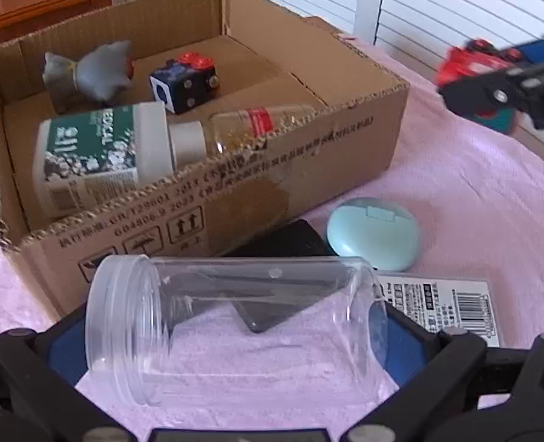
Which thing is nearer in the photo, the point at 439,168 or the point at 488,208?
the point at 488,208

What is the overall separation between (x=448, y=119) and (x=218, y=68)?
0.699 feet

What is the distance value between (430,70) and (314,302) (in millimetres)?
605

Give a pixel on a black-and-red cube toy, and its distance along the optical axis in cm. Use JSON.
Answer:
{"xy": [183, 83], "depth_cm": 32.0}

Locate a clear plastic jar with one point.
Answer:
(237, 326)

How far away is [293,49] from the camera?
358 mm

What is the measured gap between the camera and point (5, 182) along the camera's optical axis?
22.3 cm

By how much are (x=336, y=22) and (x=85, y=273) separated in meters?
0.75

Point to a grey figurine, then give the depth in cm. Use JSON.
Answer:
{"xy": [92, 74], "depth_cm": 31.7}

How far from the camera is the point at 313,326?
0.13 m

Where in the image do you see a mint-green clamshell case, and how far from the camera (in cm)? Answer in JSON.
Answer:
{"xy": [371, 234], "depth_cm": 26.3}

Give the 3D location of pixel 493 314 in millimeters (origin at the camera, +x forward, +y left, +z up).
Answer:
(238, -130, -55)

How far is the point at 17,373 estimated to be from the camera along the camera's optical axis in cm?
7.3

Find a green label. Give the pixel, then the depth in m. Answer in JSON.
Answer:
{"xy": [99, 150], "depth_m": 0.241}

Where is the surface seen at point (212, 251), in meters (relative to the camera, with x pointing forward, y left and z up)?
(0.258, 0.034, -0.018)

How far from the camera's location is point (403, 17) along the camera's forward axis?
626 millimetres

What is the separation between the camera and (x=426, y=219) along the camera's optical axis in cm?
30.0

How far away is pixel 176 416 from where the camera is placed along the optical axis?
20.2 centimetres

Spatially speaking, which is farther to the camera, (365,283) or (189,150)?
(189,150)

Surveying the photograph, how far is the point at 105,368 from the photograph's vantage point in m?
0.11

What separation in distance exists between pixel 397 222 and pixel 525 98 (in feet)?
0.43

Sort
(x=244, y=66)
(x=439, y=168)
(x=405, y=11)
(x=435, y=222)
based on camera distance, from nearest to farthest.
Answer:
(x=435, y=222) → (x=439, y=168) → (x=244, y=66) → (x=405, y=11)

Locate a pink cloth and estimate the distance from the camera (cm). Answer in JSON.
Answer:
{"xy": [455, 187], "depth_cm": 32.2}
